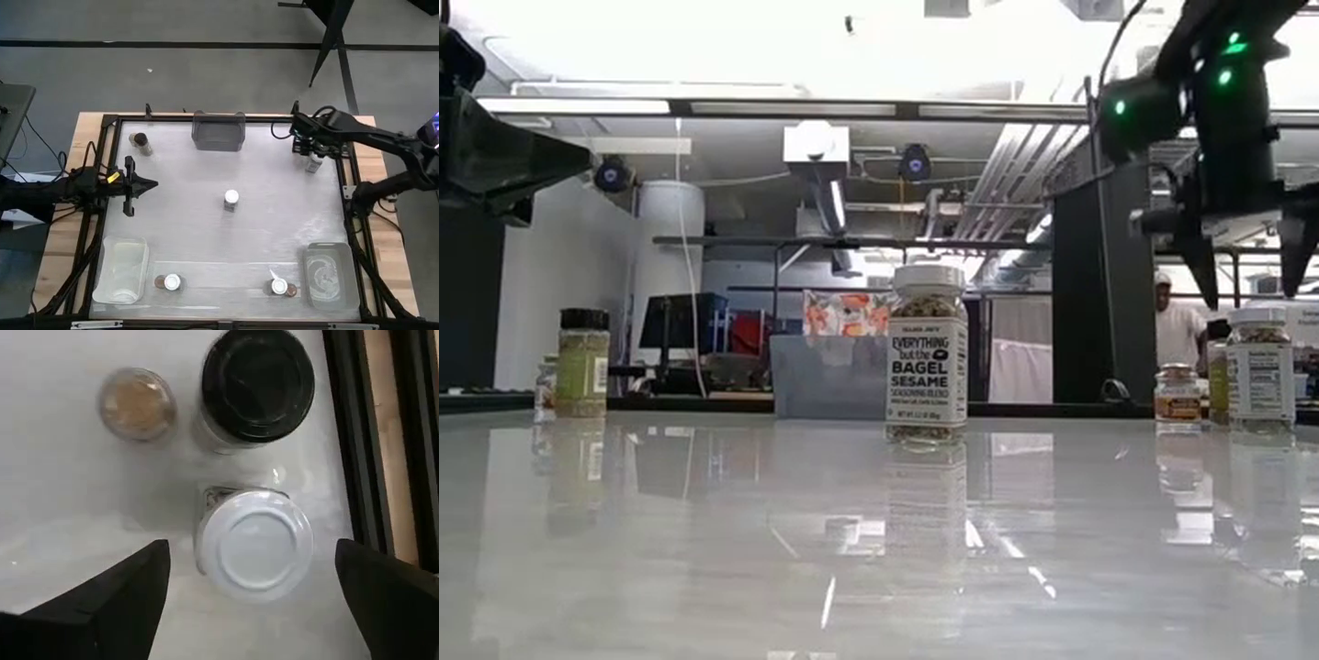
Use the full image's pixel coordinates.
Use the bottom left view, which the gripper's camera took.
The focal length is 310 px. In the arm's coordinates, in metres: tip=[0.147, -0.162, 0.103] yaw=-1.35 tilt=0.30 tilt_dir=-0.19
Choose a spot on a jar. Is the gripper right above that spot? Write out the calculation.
Jar: pixel (257, 545)
Where the gripper would land: (251, 546)
Gap right in the image ≈ 0.003 m
Gap up in the image ≈ 0.000 m
Image right, in the arm's axes = (cos(yaw), sin(yaw)) = (cos(-1.35), sin(-1.35)) = (0.219, -0.976)
Image up, in the arm's axes = (-sin(yaw), cos(yaw)) = (0.976, 0.219)
Move = gap right · image right + gap up · image up = 0.003 · (0.219, -0.976) + 0.000 · (0.976, 0.219) = (0.001, -0.003) m
New position = tip + move = (0.147, -0.162) + (0.001, -0.003) = (0.148, -0.165) m
Distance to move = √(0.001² + (-0.003)²) = 0.003 m
Lined up (within 0.02 m)? 0.003 < 0.02, so yes
